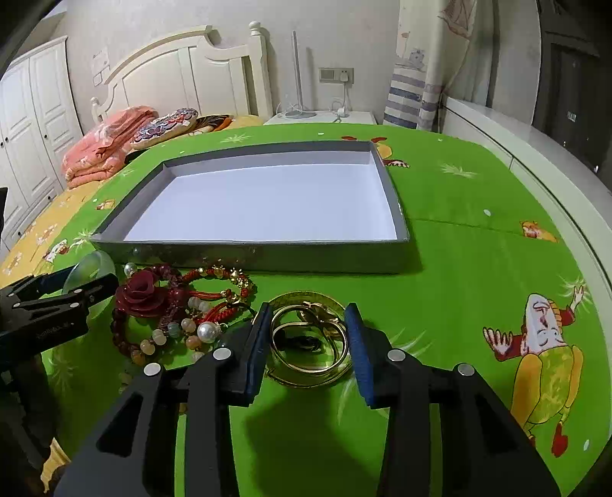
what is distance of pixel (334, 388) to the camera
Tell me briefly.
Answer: The camera sees pixel (334, 388) at a depth of 11.0 centimetres.
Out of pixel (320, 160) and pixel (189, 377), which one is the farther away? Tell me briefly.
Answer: Between pixel (320, 160) and pixel (189, 377), the one lying at greater depth is pixel (320, 160).
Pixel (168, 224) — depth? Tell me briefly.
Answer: The z-distance from the camera to pixel (168, 224) is 21.9 centimetres.
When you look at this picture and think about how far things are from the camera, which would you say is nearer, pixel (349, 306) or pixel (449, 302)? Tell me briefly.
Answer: Between pixel (349, 306) and pixel (449, 302), the one closer to the camera is pixel (349, 306).
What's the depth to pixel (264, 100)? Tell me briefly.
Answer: Pixel (264, 100) sits 105.6 centimetres from the camera.
